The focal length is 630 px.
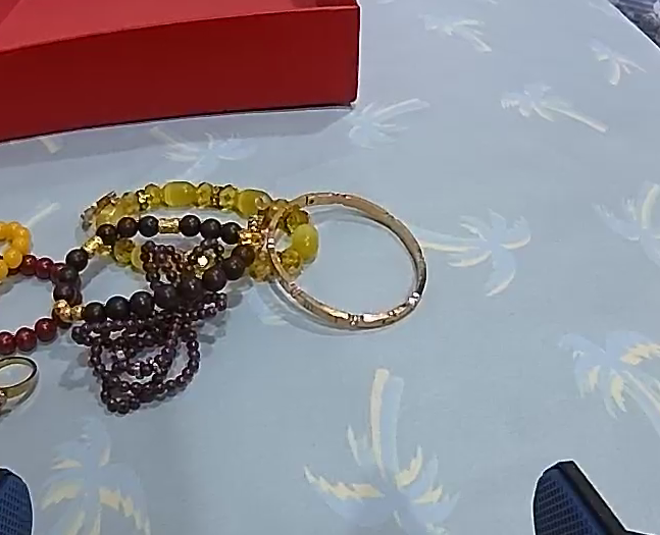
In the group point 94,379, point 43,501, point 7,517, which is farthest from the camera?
point 94,379

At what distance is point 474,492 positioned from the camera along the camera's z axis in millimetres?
165

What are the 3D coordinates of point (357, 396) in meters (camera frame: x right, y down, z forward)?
(0.008, 0.039, 0.187)

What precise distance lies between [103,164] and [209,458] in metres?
0.155

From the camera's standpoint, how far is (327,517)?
0.160 m

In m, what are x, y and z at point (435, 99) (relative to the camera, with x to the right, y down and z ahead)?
(0.053, -0.084, 0.308)

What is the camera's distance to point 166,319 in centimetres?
19.7

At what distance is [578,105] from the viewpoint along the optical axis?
1.022ft

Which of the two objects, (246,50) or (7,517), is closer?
(7,517)

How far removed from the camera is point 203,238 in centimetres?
23.6

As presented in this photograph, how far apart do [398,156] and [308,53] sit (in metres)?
0.062

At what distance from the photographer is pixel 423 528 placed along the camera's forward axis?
15.8 cm

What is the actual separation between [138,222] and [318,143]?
92 mm

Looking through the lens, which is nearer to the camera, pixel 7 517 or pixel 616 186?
pixel 7 517

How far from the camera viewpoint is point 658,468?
0.552 ft

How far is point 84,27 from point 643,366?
38.4 cm

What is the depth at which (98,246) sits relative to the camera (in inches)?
8.59

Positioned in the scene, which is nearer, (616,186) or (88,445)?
(88,445)

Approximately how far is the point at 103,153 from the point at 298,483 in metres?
0.182

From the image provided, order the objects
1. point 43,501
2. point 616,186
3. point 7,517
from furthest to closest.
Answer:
1. point 616,186
2. point 43,501
3. point 7,517

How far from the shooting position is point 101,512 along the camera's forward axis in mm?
158

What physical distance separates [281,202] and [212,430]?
0.316 ft

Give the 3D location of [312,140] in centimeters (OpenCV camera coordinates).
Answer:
(-0.7, -5.7, 28.0)
